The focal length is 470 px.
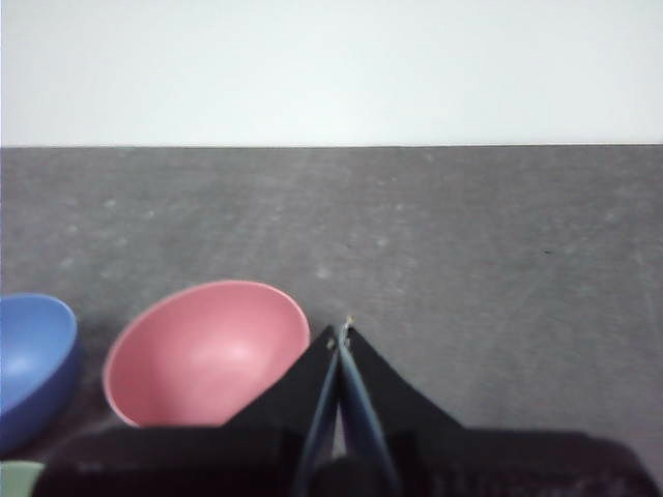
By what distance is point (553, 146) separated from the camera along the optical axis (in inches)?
29.45

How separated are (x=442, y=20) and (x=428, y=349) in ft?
1.623

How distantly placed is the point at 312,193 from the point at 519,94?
1.172ft

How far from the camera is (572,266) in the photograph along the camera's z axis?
1.668 ft

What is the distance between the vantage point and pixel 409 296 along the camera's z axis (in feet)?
1.604

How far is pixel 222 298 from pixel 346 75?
0.471 m

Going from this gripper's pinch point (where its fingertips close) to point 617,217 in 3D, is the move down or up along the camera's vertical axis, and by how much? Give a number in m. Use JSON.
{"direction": "up", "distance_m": 0.062}

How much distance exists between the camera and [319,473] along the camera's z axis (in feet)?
0.273

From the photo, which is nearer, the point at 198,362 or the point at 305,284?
the point at 198,362

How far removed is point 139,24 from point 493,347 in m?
0.710

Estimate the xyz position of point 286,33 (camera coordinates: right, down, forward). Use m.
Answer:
(-0.082, -0.328, 0.719)

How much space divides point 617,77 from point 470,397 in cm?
57.0

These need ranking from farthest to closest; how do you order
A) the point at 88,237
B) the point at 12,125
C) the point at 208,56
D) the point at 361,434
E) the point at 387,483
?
the point at 12,125, the point at 208,56, the point at 88,237, the point at 361,434, the point at 387,483

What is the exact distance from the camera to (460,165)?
719 millimetres

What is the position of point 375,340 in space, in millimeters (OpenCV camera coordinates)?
(34, 89, 445)

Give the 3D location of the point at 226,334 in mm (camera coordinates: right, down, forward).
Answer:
(-103, 80, 424)

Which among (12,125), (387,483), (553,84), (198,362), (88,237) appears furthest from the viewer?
(12,125)

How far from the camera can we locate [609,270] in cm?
49.9

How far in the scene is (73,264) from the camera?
574 millimetres

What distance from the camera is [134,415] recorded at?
329 millimetres

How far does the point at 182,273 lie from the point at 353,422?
18.90 inches

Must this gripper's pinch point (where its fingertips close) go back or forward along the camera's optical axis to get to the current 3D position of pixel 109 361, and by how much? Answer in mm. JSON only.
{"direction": "forward", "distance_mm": 214}

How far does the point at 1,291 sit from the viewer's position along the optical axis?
54.0 cm

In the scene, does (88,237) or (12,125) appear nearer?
(88,237)

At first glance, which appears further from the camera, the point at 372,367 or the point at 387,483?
the point at 372,367

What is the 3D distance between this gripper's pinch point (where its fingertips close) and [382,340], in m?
0.319

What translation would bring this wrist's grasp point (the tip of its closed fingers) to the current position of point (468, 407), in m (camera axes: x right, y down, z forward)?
(0.104, 0.104, 0.246)
